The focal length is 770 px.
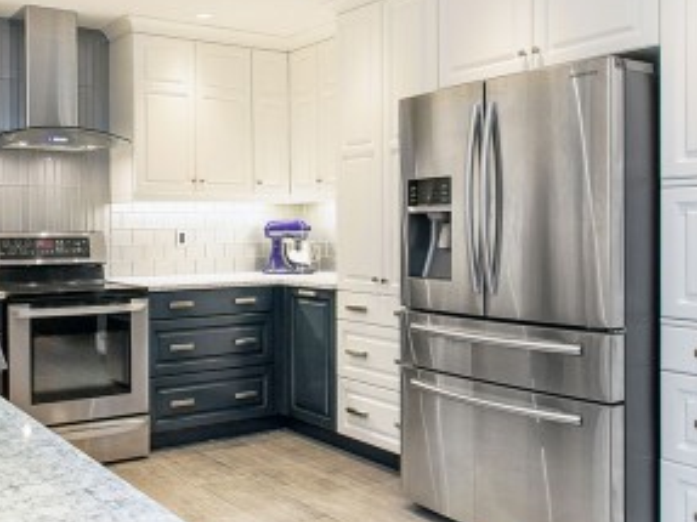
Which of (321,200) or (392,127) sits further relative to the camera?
(321,200)

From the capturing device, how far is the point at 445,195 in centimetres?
313

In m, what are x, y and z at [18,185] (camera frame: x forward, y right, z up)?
(3.97, -1.83, 0.42)

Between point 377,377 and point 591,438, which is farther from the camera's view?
point 377,377

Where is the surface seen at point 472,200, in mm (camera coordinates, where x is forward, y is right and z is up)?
(2989, 428, 231)

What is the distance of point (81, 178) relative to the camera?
4227mm

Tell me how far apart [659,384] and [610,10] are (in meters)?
1.28

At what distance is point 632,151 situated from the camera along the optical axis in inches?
108

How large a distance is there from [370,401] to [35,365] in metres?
1.62

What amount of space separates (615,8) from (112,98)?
8.76 ft

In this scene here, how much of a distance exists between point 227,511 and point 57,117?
216 centimetres

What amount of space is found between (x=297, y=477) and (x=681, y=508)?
5.09 ft

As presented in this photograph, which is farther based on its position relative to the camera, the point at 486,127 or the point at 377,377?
the point at 377,377

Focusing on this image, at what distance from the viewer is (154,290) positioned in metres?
3.89

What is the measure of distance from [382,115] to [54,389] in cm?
205

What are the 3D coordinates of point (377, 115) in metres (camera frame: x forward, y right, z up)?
(3.73, 0.12, 0.70)

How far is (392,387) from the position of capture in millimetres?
3742

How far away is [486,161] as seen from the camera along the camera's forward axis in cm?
294

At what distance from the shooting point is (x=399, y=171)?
135 inches

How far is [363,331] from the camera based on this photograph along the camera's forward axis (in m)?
3.89

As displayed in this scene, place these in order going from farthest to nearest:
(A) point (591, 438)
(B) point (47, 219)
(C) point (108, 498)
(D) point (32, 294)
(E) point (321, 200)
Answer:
(E) point (321, 200), (B) point (47, 219), (D) point (32, 294), (A) point (591, 438), (C) point (108, 498)

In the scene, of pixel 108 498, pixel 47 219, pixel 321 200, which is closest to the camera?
pixel 108 498

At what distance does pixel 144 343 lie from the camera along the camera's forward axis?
380cm
